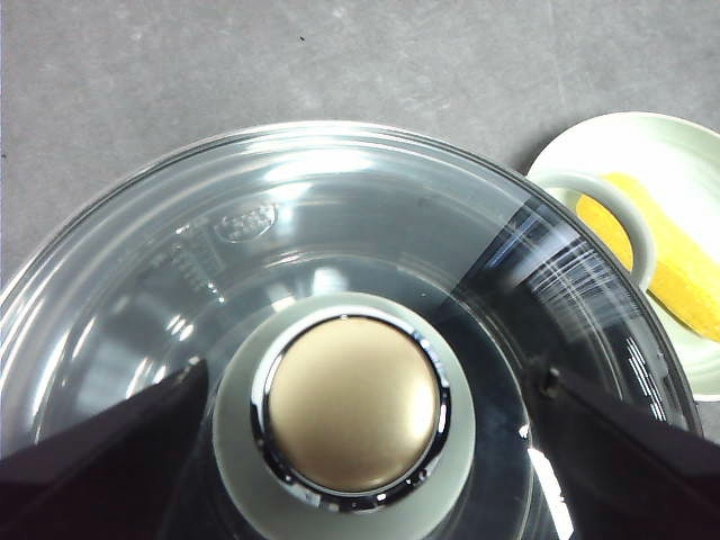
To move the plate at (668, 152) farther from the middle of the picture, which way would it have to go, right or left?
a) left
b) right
b
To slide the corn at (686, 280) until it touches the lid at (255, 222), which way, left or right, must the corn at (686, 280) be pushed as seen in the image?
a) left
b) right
a
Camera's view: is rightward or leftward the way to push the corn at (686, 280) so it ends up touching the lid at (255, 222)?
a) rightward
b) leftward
b
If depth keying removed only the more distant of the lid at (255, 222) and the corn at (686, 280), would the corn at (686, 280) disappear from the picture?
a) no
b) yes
b
